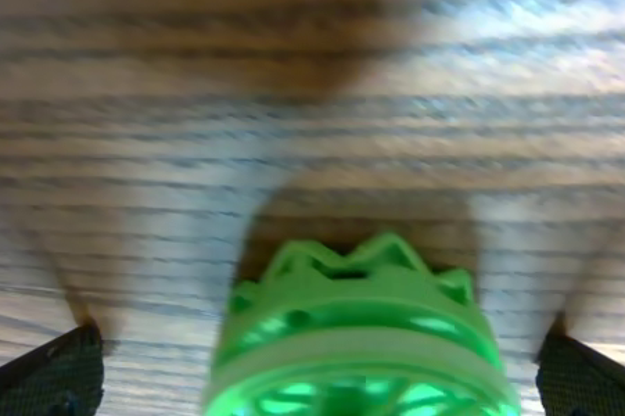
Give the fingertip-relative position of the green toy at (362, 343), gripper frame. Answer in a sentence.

Getting the fingertips onto the green toy at (362, 343) requires moving 6 millimeters to the right, 27 millimeters up and 26 millimeters back.

